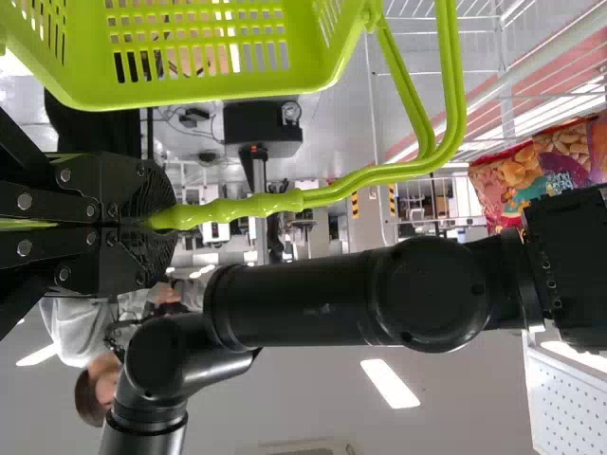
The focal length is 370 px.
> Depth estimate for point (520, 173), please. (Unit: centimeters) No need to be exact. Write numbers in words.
Fifty-five centimetres
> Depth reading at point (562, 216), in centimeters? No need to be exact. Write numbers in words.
Twenty-three centimetres
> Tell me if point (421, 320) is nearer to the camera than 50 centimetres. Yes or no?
Yes
